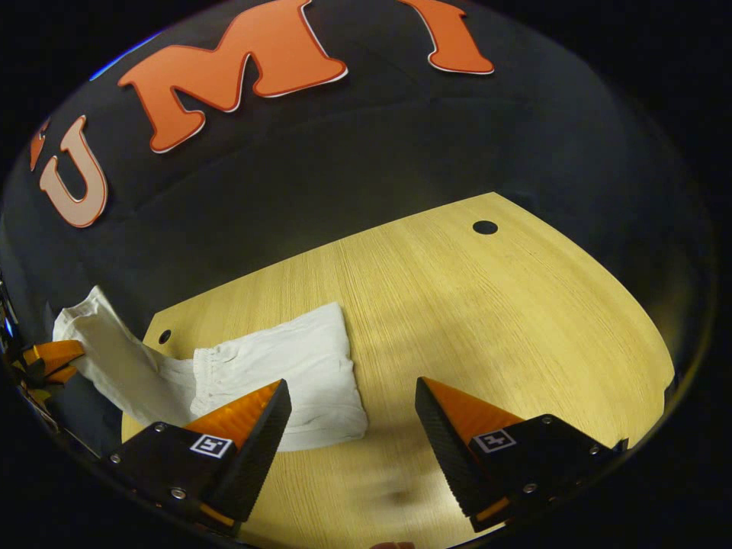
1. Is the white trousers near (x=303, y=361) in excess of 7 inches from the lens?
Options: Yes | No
Yes
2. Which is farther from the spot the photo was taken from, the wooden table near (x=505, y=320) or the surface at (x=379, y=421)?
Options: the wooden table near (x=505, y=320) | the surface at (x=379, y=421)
the wooden table near (x=505, y=320)
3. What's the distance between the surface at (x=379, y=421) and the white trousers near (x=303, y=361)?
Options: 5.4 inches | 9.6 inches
5.4 inches
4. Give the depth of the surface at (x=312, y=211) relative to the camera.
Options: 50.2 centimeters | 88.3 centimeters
50.2 centimeters
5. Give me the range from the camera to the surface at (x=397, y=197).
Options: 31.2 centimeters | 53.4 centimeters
53.4 centimeters
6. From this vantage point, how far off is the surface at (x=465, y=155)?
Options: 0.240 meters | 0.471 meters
0.471 meters
